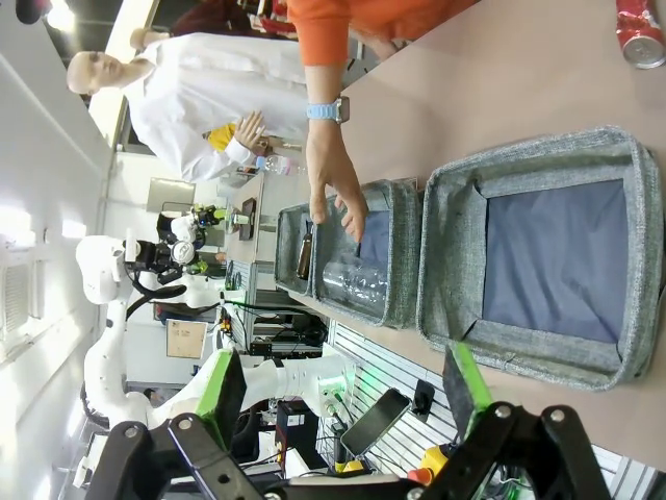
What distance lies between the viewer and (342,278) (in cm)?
79.3

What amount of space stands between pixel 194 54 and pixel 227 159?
38.3cm

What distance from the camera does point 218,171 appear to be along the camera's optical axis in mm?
1234

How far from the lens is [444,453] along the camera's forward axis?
647mm

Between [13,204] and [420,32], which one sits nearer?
[420,32]

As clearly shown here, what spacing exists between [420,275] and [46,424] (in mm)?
3841

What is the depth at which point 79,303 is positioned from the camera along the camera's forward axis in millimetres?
3916

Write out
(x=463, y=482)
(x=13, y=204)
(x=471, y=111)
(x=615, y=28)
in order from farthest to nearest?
(x=13, y=204) → (x=471, y=111) → (x=615, y=28) → (x=463, y=482)

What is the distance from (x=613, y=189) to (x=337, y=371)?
907mm

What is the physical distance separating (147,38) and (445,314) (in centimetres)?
212.5

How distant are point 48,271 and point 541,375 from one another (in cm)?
392.4

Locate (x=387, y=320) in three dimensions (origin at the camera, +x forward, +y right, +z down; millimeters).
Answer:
(534, 78, 91)

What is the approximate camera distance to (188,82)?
1053mm

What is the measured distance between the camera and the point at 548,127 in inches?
15.14

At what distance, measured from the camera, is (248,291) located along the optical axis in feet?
8.036

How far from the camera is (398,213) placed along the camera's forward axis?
0.526 m

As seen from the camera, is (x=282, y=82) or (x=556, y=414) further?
(x=282, y=82)

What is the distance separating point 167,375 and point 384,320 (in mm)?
4818

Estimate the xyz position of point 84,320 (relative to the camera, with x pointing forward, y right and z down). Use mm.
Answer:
(4154, -3270, 828)

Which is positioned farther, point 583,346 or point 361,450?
point 361,450

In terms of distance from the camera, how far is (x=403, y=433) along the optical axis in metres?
0.811

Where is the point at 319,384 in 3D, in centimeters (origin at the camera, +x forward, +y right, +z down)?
(104.1, -3.9, 36.6)

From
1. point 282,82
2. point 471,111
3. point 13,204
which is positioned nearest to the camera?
point 471,111
